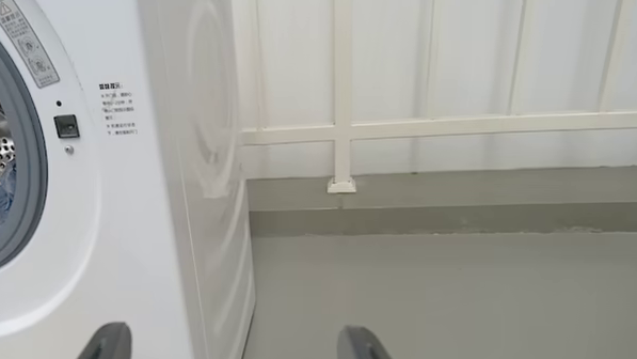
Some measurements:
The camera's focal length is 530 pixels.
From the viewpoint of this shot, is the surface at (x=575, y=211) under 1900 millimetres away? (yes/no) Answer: Yes
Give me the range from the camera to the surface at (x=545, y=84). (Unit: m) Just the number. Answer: 1.322
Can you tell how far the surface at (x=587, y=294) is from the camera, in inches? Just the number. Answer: 40.3
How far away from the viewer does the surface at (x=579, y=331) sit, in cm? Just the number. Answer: 91.2
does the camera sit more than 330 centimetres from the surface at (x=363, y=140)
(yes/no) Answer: No
